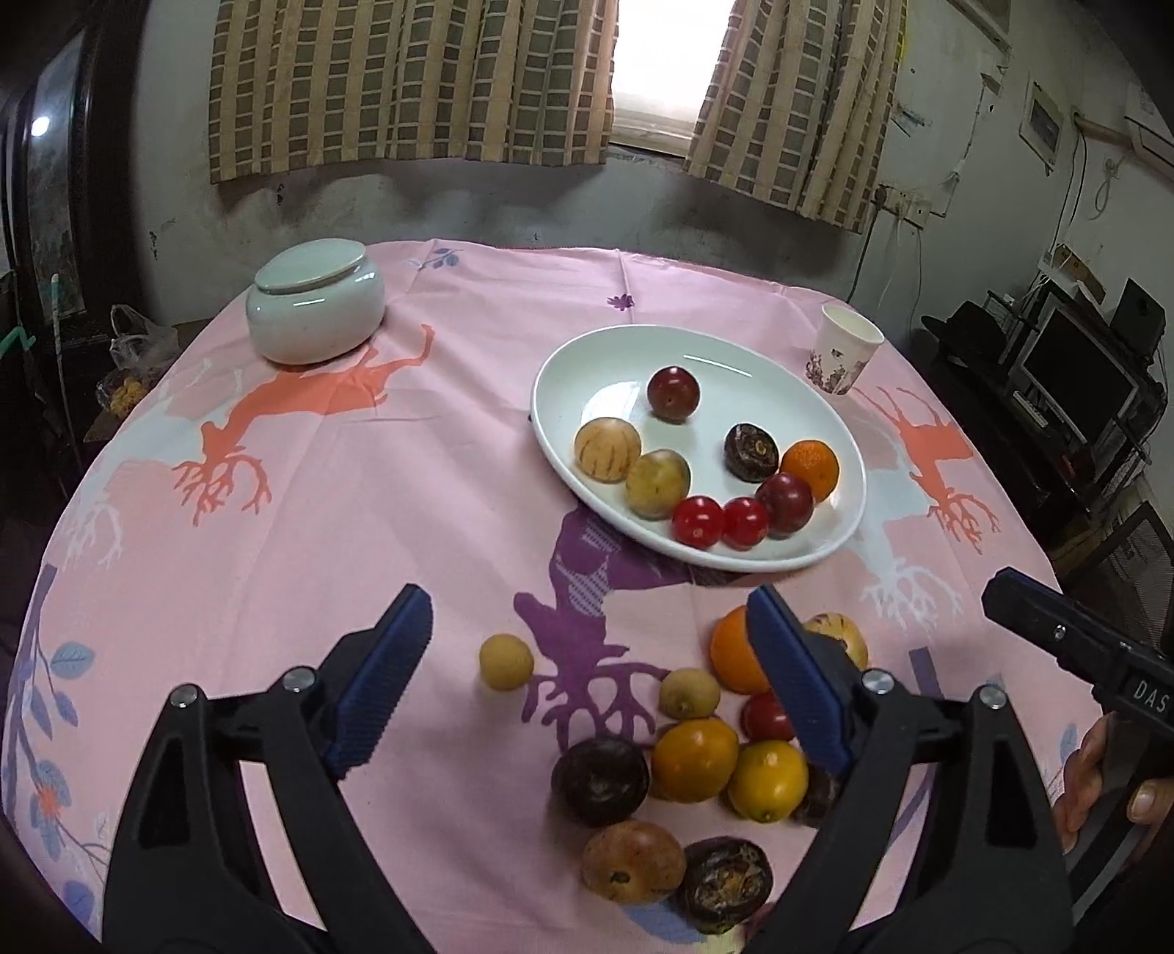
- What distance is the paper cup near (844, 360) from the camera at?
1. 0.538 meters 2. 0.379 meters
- 2
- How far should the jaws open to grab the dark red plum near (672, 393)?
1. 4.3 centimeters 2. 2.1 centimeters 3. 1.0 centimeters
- 1
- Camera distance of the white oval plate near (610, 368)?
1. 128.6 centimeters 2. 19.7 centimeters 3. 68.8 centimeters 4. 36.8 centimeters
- 4
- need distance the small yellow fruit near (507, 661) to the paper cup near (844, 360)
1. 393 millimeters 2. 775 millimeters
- 1
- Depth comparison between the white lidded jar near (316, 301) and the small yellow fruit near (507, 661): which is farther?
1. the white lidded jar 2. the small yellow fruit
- 1
